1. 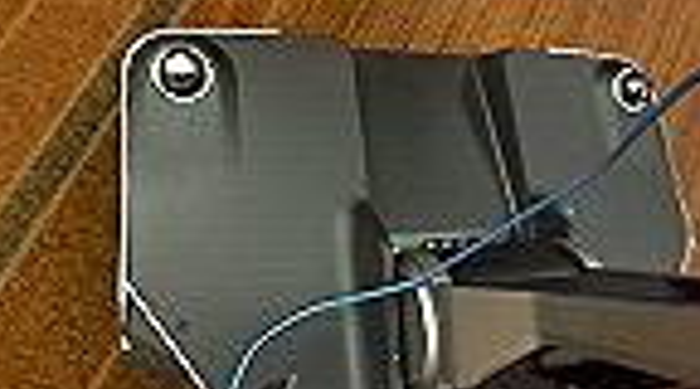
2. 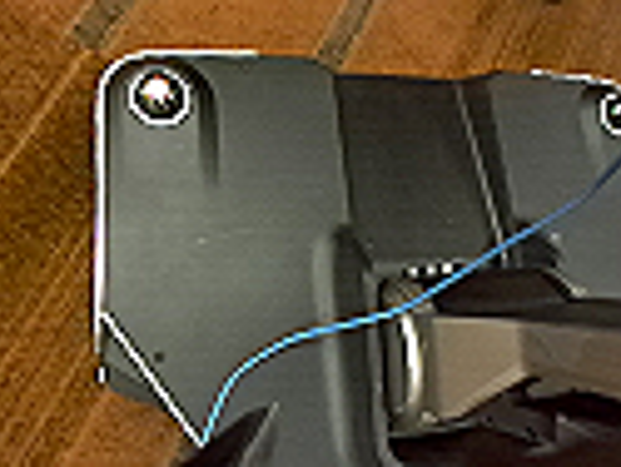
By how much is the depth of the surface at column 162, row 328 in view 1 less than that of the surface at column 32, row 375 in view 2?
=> 265 mm
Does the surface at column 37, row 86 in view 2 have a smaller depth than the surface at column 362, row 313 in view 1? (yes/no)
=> no
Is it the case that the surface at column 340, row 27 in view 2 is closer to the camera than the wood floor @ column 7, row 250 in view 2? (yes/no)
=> no
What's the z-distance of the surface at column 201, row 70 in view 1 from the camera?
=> 426 mm
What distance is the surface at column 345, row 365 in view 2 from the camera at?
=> 392 mm
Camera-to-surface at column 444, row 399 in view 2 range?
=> 330 mm
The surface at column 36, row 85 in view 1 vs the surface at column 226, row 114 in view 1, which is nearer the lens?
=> the surface at column 226, row 114 in view 1
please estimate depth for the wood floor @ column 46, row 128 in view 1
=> 656 mm
